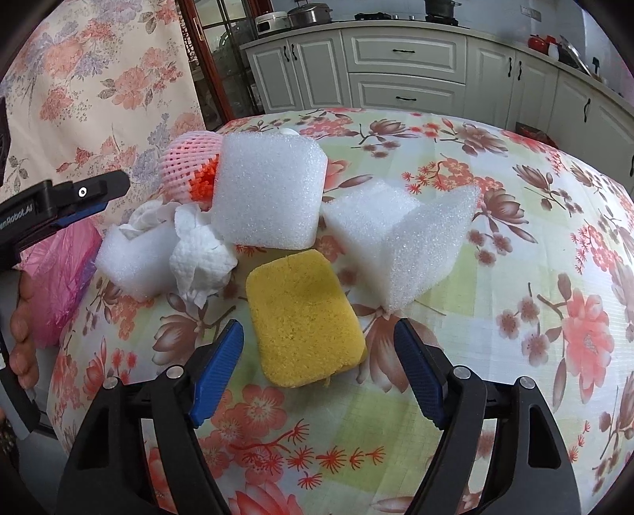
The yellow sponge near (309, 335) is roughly 5 cm across.
